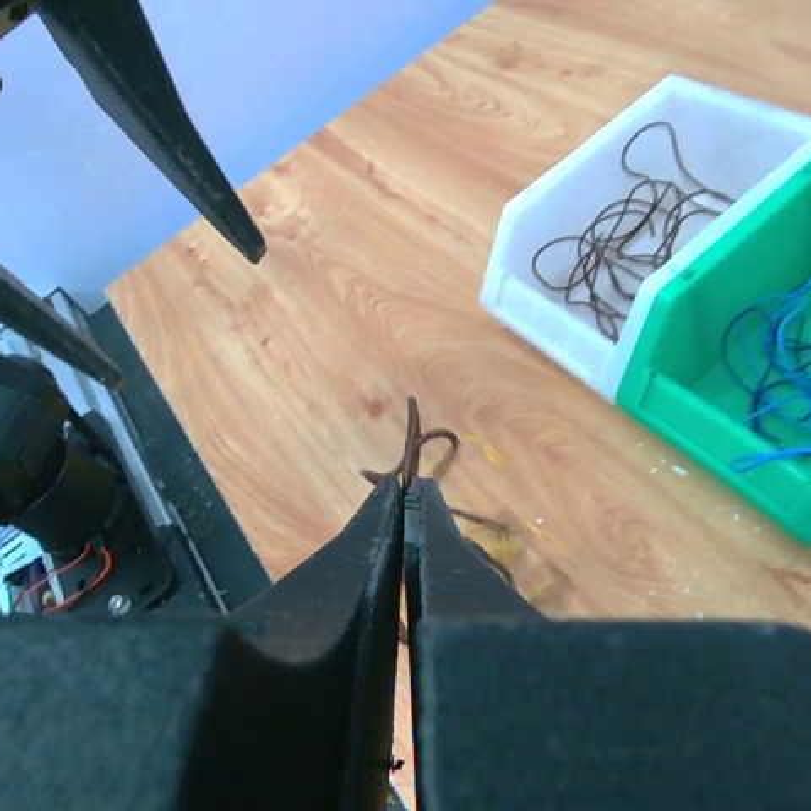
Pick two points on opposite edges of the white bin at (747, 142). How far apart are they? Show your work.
Actual size ~ 18.6 cm
Opposite edges: (528, 340), (733, 95)
Size in pixels = sqrt((733 - 528)**2 + (340 - 95)**2) = 319 px
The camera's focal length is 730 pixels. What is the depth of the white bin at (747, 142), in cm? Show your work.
Distance from the camera = focal length * actual size / size in pixels = 730 * 18.6 / 319 = 42.6 cm
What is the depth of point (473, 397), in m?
0.46
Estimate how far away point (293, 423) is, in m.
0.50
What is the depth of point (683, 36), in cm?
60.9
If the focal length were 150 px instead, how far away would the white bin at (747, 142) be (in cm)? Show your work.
Distance from the camera = focal length * actual size / size in pixels = 150 * 18.6 / 319 = 8.7 cm
